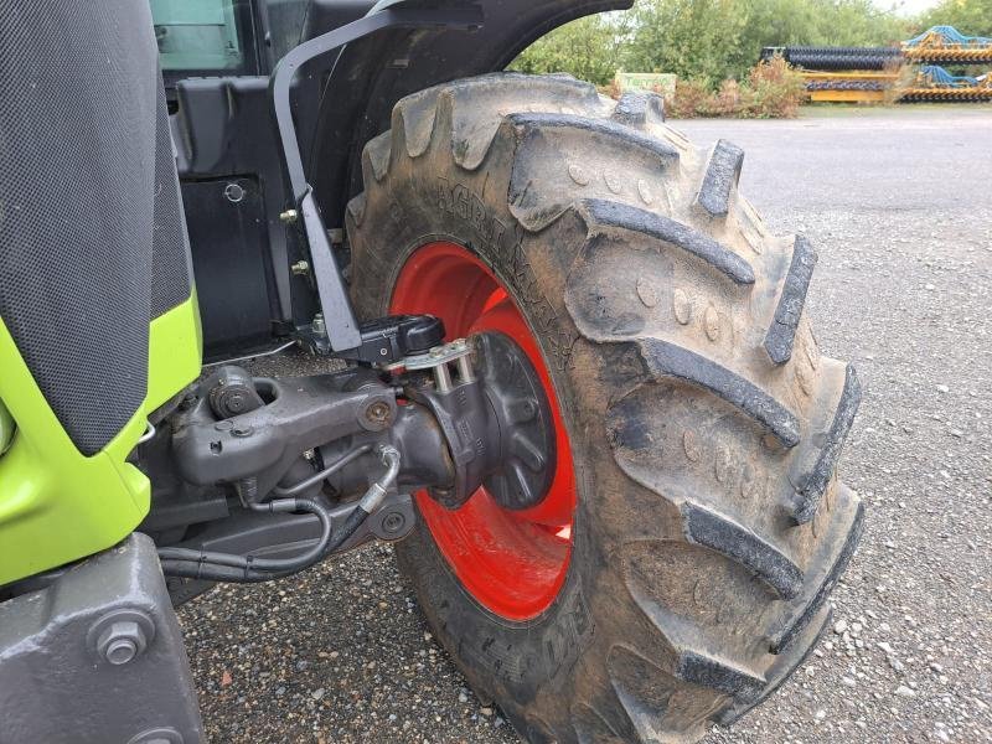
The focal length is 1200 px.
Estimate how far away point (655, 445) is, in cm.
185.7
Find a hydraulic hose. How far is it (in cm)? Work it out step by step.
Pixel: (283, 564)
Endpoints: (166, 574), (397, 475)
Span in pixels = √((397 − 166)² + (574 − 475)²) = 251 px
Real span ≈ 44.0 cm
Distance from the camera = focal length × real span ÷ span in pixels = 1200 × 44.0 ÷ 251 = 210.4 cm
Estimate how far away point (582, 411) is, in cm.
191.1
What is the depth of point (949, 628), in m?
2.700
